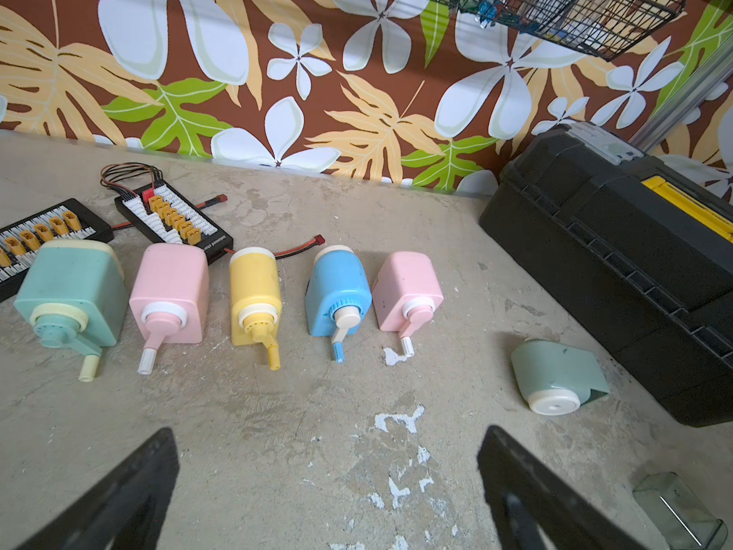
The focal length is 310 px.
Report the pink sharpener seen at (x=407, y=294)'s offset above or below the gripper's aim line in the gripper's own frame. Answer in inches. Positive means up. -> -3.2
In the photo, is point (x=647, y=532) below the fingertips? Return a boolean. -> true
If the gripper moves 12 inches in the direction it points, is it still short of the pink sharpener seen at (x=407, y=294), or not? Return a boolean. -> false
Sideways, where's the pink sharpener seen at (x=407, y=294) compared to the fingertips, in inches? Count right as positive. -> 3.2
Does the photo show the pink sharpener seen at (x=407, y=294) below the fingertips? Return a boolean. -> false
